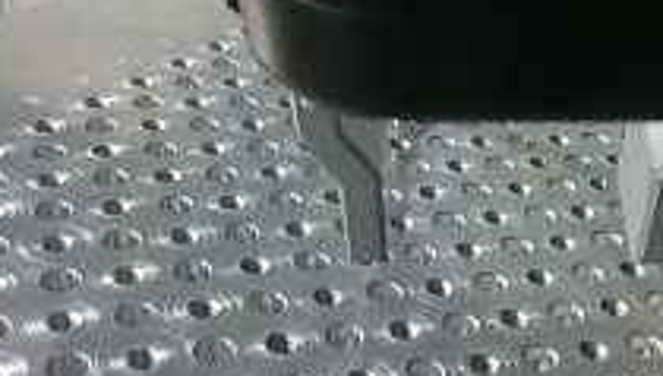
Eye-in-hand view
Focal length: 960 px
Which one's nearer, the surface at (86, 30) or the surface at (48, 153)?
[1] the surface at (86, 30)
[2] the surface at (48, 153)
[2]

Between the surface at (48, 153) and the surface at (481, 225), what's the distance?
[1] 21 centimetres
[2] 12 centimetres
[2]

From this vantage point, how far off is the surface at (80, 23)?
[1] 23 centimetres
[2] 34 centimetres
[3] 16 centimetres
[2]

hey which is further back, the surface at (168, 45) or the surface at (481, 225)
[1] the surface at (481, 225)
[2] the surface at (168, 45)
[2]

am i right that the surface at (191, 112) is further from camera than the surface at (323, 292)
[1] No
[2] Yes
[2]

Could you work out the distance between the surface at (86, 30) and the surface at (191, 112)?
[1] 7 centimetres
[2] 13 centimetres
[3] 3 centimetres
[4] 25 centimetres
[1]

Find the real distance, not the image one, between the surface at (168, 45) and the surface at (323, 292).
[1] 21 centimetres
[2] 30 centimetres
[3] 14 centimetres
[3]

